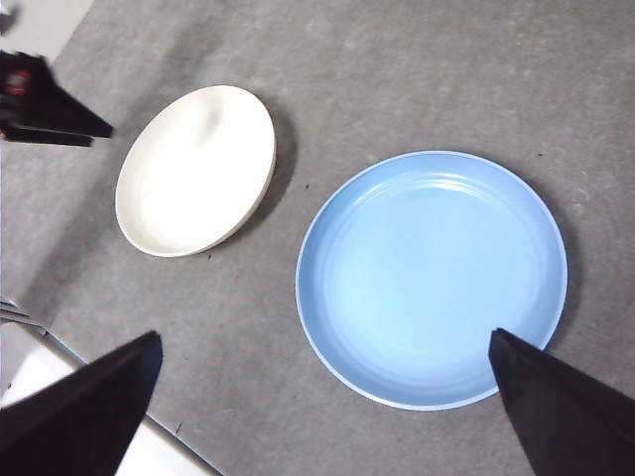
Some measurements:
Input: Sideways distance, fingertips to the blue plate at (x=431, y=278)? Use cm. Digits only. Count right as positive.
Output: 8.2
Input: Sideways distance, fingertips to the white plate at (x=193, y=170)? Use cm. Digits only. Count right as positive.
Output: -14.7
Input: Question for the scene: gripper goes 50 cm ahead in its facing direction — is the blue plate at (x=431, y=278) still beyond it?
Output: no
